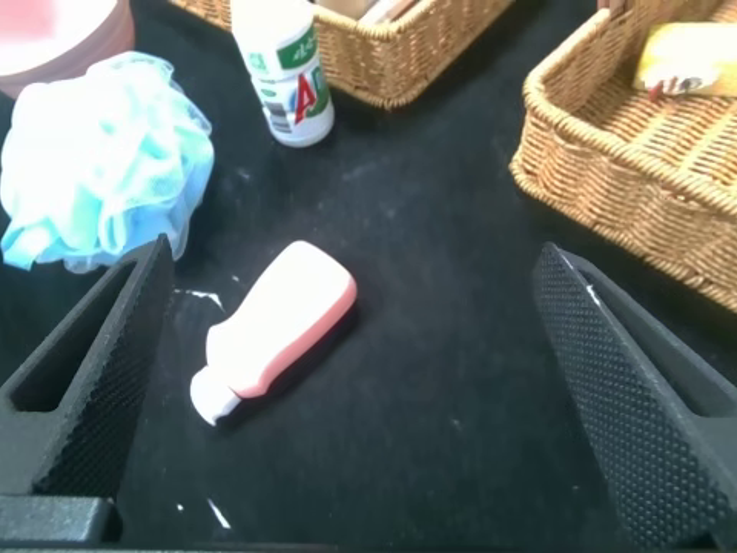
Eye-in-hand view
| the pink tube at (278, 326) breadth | 4.4 cm |
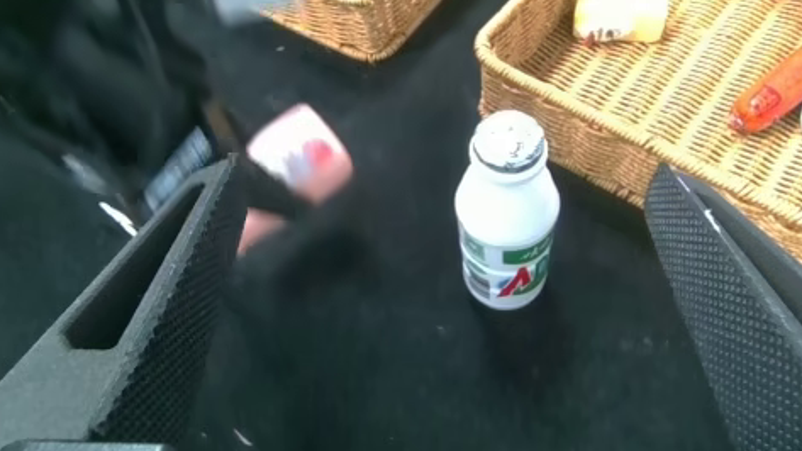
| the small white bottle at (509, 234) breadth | 5.0 cm |
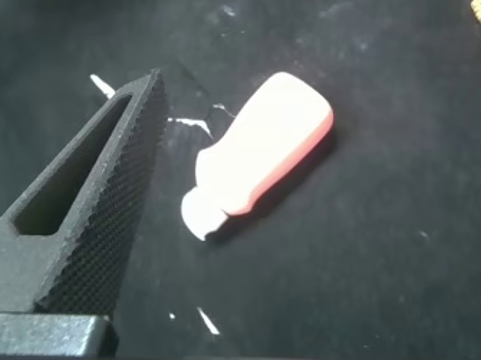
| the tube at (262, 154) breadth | 4.5 cm |
